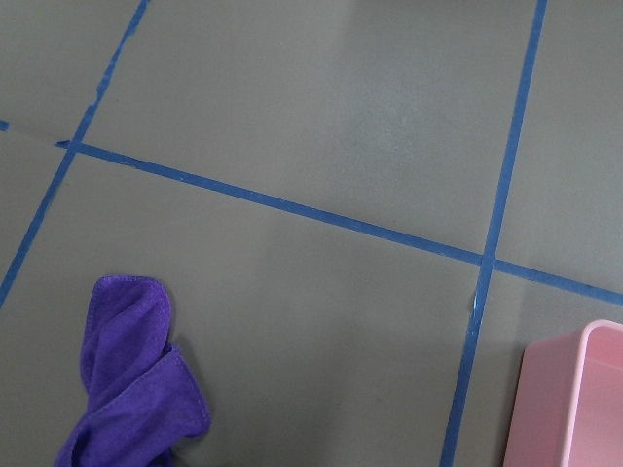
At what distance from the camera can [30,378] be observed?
0.383 metres

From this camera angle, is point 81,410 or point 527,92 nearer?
point 81,410

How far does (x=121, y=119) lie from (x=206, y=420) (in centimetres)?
29.3

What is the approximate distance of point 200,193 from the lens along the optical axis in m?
0.421

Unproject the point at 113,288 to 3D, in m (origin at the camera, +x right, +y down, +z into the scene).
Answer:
(-0.174, 0.049, 0.393)

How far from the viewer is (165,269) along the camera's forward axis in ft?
1.325

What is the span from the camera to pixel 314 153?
16.87 inches

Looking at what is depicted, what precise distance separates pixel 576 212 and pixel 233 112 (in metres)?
0.334

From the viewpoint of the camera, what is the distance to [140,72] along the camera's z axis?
0.455 m

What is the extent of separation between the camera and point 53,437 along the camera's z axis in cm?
37.0

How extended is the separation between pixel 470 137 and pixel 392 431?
0.274 meters

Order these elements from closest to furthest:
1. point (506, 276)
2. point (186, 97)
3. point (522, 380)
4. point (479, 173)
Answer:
point (522, 380), point (506, 276), point (479, 173), point (186, 97)

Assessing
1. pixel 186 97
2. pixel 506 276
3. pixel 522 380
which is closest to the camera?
pixel 522 380

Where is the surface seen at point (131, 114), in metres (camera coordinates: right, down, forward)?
(-0.178, -0.116, 0.443)

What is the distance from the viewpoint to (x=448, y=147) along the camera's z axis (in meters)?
0.427

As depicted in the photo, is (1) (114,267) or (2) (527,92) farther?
(2) (527,92)

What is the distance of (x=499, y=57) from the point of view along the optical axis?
451 millimetres

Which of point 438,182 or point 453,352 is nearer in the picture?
point 453,352

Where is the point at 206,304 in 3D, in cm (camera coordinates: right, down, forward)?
(-9.3, 6.3, 39.5)

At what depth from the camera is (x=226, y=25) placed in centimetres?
46.8

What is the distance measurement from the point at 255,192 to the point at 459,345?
8.88 inches

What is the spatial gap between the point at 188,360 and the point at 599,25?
519 mm

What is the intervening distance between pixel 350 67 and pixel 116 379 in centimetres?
35.6
